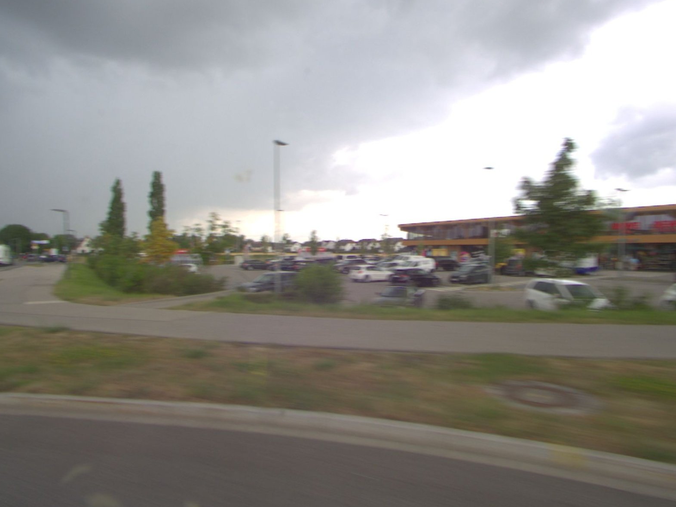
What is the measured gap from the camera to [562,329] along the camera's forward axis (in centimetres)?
818

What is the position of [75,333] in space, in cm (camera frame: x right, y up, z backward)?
(-491, -144, -796)

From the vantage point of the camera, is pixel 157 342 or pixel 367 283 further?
pixel 367 283

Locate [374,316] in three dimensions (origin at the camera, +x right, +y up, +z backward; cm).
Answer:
(90, -148, -1028)

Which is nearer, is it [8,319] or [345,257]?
[8,319]

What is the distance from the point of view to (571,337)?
7449 millimetres

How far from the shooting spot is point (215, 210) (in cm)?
2129

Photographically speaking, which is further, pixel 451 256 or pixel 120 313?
pixel 451 256

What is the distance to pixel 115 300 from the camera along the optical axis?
1370cm

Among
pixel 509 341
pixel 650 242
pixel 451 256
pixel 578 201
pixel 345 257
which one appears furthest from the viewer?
pixel 451 256

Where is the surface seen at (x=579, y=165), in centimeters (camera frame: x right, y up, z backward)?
(759, 267, -1323)

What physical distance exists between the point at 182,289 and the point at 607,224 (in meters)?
14.7

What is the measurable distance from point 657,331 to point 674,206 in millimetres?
58052

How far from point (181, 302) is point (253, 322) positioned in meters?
5.93

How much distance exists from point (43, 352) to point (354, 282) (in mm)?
31681

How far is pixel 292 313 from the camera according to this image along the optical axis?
35.1 ft

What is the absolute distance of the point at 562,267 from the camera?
13.2m

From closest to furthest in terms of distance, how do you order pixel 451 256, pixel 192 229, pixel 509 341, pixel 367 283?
pixel 509 341 < pixel 192 229 < pixel 367 283 < pixel 451 256

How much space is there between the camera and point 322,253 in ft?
195

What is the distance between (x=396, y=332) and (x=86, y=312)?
8.18 metres

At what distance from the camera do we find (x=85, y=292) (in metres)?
16.0

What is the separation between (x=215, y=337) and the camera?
735 cm

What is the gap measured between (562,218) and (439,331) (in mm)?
6890
